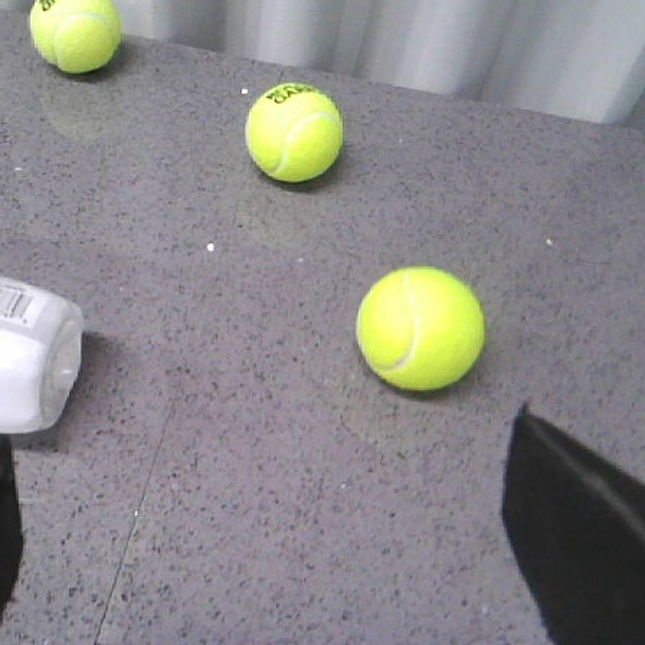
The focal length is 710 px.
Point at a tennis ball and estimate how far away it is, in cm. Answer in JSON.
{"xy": [421, 331], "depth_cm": 36.1}
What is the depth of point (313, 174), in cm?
50.4
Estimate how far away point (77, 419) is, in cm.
36.7
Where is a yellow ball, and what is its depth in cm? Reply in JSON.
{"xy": [75, 26], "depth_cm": 53.8}
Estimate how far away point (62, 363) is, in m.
0.340
